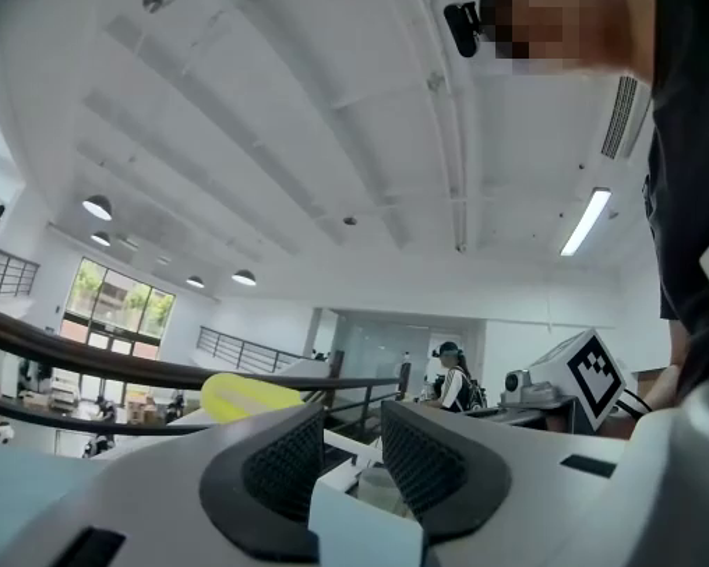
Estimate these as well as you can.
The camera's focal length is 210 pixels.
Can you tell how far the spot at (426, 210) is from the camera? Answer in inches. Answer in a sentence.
The distance from the camera to the spot at (426, 210) is 126.8 inches.

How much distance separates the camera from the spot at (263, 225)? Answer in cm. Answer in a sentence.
The camera sees the spot at (263, 225) at a depth of 447.3 centimeters.

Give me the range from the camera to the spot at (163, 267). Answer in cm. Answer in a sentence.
The distance from the camera to the spot at (163, 267) is 490.9 centimeters.

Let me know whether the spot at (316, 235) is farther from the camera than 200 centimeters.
Yep

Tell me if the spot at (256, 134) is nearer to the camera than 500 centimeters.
Yep

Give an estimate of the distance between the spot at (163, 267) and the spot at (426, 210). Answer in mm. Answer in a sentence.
In the real scene, the spot at (163, 267) and the spot at (426, 210) are separated by 6937 millimeters, point to point.

